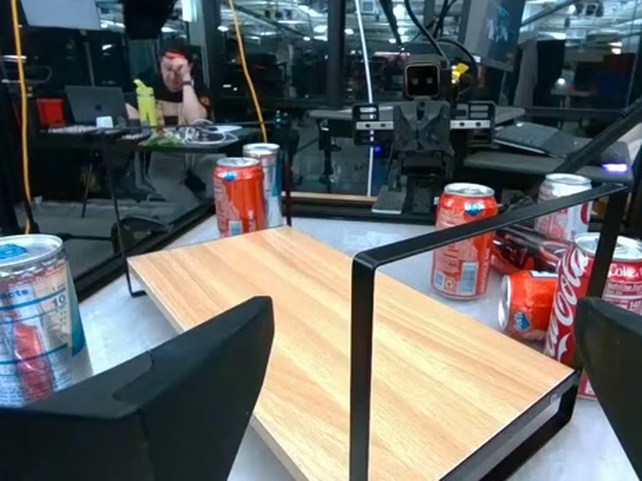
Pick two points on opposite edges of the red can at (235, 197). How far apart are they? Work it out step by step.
True size: about 6.2 cm
Edge pixels: (214, 198), (263, 196)
Size in the image = sqrt((263 - 214)^2 + (198 - 196)^2) = 49 px
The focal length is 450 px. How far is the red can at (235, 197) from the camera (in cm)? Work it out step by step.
Distance from the camera = focal length * true size / size in the image = 450 * 6.2 / 49 = 56.9 cm
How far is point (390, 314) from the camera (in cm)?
38.7
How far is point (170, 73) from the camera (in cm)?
267.7
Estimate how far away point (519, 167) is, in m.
0.988
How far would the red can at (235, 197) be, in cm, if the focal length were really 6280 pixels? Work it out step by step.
Distance from the camera = focal length * true size / size in the image = 6280 * 6.2 / 49 = 794.6 cm
